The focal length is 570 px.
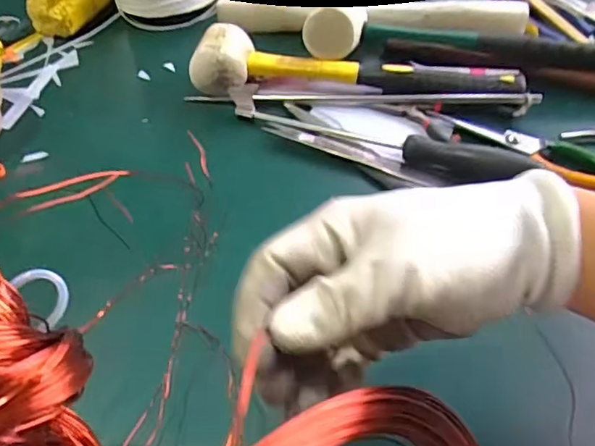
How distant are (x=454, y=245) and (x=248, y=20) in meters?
0.440

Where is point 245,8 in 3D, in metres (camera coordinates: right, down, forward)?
(-0.053, -0.217, 0.581)

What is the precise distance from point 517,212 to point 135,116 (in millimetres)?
387

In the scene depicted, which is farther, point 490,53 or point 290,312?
point 490,53

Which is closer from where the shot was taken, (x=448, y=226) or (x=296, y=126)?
(x=448, y=226)

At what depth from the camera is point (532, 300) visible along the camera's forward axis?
241mm

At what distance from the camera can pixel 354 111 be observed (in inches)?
19.63

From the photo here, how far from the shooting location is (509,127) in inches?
18.17

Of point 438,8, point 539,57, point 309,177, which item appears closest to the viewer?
point 309,177

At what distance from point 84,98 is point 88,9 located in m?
0.143

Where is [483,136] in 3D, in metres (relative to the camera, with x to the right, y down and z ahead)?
(0.150, -0.070, 0.464)

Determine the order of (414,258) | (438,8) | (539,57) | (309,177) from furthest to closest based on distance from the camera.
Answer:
(438,8) → (539,57) → (309,177) → (414,258)

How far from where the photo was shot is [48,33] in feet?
2.037

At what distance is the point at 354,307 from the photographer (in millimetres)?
218

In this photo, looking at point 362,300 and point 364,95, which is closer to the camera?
point 362,300

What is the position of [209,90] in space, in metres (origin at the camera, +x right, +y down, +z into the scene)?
(-0.078, -0.117, 0.509)

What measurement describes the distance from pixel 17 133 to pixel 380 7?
35.9cm

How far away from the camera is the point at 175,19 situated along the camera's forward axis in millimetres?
620

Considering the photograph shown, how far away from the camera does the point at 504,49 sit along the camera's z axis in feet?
1.636

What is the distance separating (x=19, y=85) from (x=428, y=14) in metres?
0.403

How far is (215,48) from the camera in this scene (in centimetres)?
49.4

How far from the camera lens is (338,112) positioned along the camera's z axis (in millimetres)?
499

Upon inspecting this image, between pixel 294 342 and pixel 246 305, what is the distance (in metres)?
0.024
